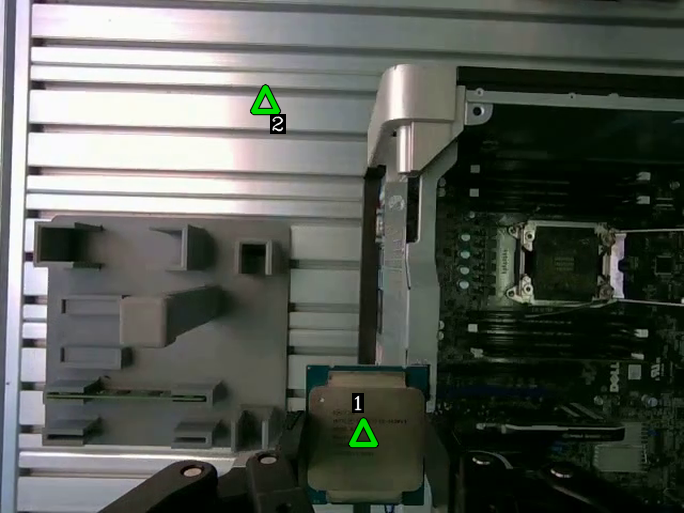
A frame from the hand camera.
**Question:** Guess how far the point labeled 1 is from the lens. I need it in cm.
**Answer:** About 15 centimetres from the camera.

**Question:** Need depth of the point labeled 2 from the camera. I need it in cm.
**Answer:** Roughly 39 centimetres.

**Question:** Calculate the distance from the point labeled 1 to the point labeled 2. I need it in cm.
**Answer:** Just about 33 centimetres.

